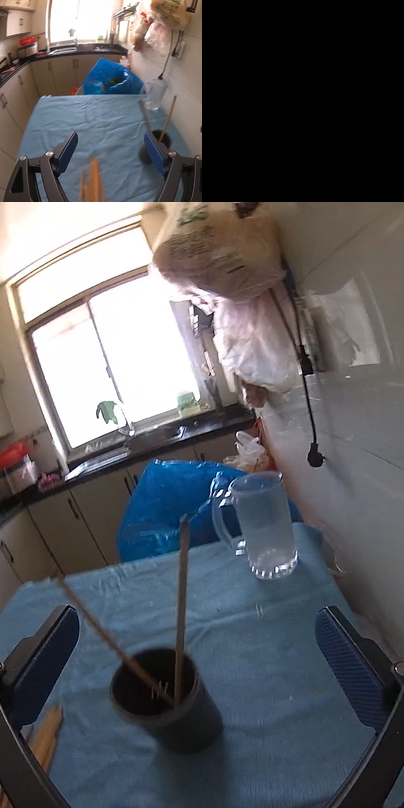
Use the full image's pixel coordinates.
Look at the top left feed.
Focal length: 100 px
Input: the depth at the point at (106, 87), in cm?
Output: It's 81.8 centimeters away.
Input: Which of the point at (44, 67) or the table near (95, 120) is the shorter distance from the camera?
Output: the table near (95, 120)
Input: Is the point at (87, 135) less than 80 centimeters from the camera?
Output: Yes.
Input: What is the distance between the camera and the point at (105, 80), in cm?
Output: Its depth is about 81.3 centimeters.
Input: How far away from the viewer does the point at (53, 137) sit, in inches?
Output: The camera is 13.6 inches from the point at (53, 137).
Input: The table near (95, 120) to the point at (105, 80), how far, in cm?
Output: The distance is about 46.1 centimeters.
